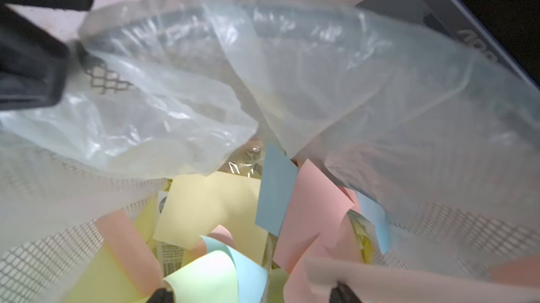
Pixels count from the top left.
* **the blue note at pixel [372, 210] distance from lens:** 19 cm
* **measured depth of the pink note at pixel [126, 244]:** 17 cm
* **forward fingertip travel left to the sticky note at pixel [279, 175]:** 10 cm
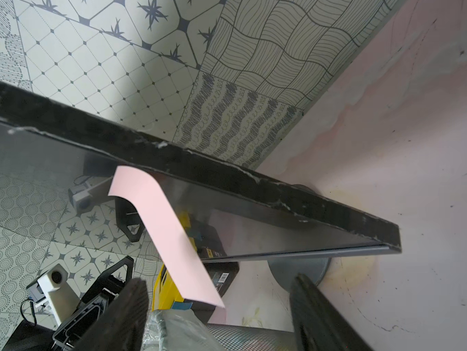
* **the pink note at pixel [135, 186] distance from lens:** 11 cm
